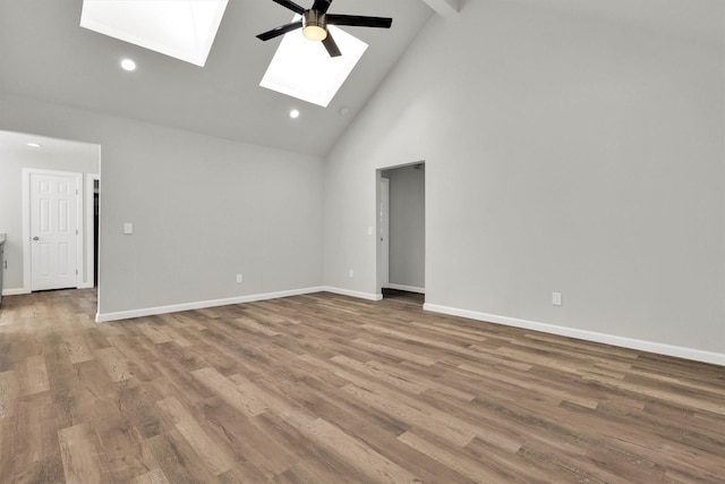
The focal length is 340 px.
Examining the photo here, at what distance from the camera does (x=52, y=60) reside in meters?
3.32

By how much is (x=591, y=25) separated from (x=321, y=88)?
342 cm

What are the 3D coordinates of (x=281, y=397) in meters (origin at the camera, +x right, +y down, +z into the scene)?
(-0.51, 0.98, 2.15)

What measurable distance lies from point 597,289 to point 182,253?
486 cm

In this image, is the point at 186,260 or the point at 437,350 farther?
the point at 186,260

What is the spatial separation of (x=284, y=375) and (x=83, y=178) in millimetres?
6636

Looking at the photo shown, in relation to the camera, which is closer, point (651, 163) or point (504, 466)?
point (504, 466)

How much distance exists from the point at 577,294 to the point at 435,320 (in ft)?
4.95

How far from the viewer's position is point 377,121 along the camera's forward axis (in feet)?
17.2

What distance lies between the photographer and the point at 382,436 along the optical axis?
5.65 ft

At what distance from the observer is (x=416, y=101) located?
15.5 feet

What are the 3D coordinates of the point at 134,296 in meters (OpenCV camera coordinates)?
(-2.80, 0.67, 4.17)

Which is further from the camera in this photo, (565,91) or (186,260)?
(186,260)

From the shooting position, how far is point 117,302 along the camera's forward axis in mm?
4047

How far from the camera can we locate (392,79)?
5027 mm

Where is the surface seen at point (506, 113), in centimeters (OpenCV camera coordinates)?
(163, -145, 384)

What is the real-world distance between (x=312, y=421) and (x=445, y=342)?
1725 millimetres

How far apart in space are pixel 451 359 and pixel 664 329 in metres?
1.89

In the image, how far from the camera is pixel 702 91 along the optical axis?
107 inches

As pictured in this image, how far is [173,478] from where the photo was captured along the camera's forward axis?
1408 mm

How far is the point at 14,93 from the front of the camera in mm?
3434

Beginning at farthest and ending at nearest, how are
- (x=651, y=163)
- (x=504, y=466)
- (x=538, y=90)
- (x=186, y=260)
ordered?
(x=186, y=260) → (x=538, y=90) → (x=651, y=163) → (x=504, y=466)

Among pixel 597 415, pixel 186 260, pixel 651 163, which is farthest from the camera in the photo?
pixel 186 260
